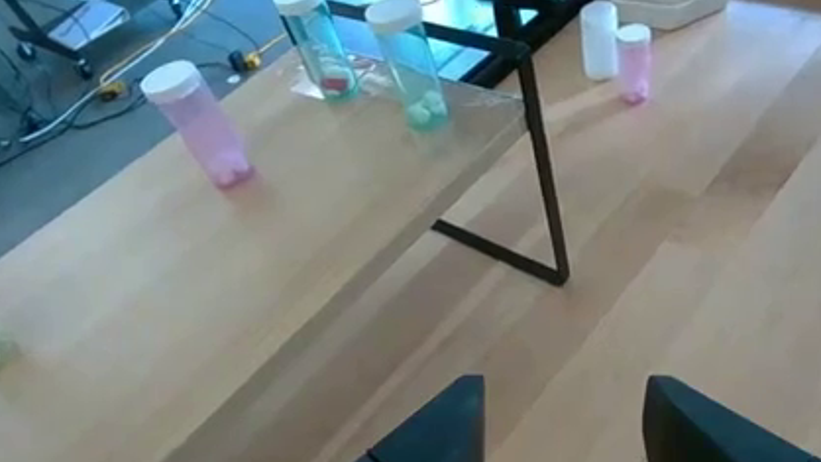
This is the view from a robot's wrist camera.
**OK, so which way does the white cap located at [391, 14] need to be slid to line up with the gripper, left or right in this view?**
right

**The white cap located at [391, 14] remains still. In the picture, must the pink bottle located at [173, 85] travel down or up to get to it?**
up

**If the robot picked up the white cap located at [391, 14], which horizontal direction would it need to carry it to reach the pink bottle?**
left

